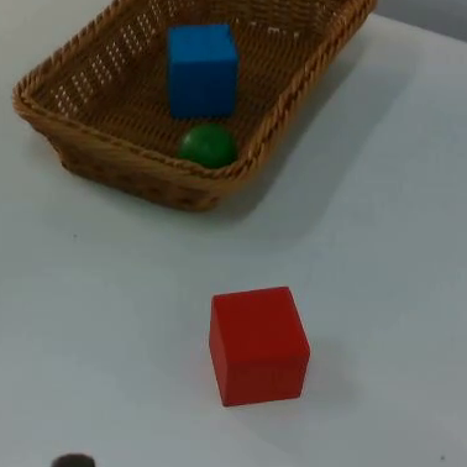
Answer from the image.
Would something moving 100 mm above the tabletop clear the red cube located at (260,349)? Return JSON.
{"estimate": true}
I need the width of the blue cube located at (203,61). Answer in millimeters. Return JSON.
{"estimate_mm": 53}
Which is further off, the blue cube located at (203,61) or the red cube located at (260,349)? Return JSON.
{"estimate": "blue cube"}
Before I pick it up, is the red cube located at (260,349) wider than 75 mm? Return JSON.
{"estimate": false}
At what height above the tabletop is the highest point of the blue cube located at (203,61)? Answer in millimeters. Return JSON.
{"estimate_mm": 72}
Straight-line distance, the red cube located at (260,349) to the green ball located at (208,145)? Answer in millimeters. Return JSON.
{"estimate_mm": 174}
